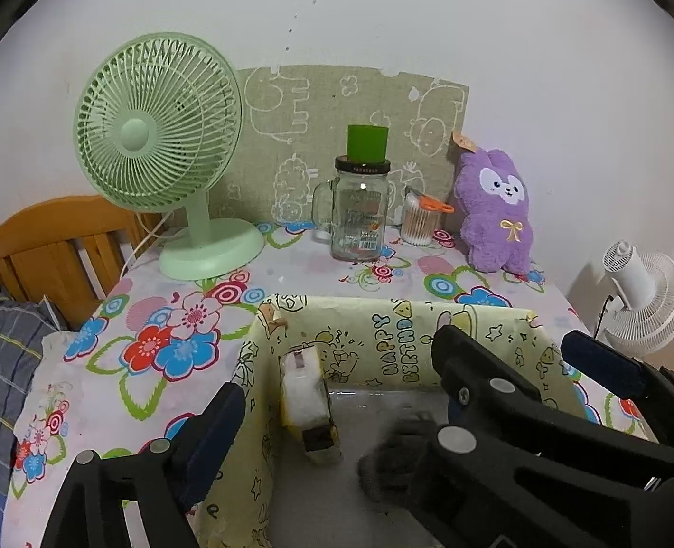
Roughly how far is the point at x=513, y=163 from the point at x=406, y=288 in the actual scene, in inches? 14.0 inches.
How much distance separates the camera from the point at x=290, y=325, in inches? 7.3 inches.
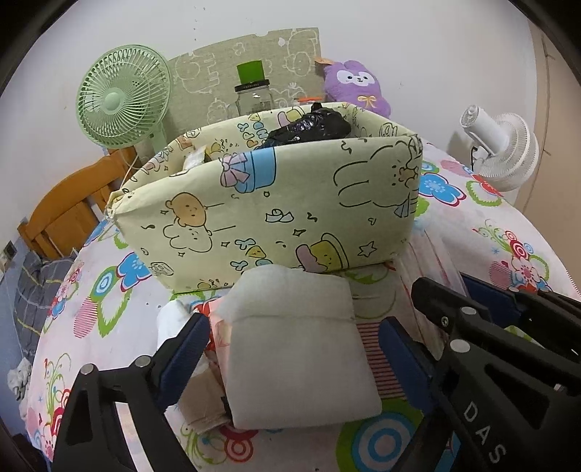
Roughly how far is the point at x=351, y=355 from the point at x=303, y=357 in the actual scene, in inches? 1.0 inches.
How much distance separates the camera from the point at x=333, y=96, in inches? 16.1 inches.
